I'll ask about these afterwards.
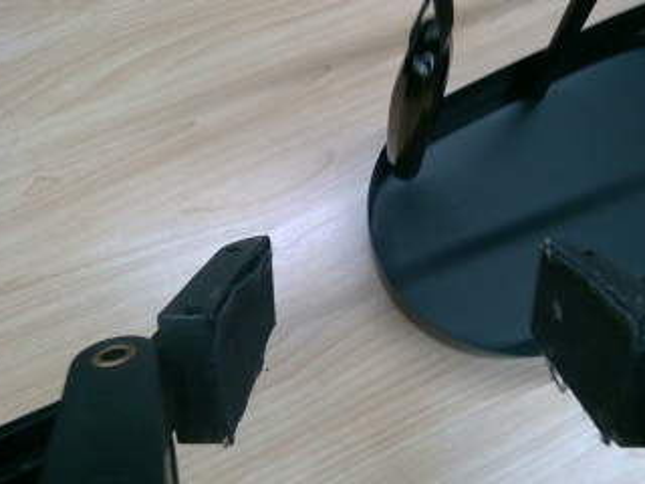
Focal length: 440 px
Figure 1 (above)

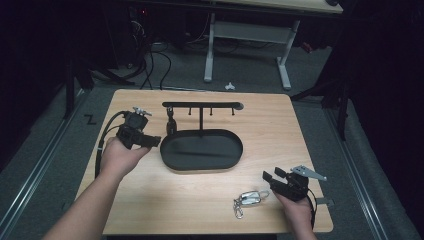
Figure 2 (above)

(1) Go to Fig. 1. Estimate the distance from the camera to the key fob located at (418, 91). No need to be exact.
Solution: 0.16m
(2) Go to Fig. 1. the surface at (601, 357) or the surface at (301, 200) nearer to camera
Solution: the surface at (601, 357)
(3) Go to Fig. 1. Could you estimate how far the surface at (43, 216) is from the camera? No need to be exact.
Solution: 0.29m
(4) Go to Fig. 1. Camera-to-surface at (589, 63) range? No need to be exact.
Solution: 0.27m
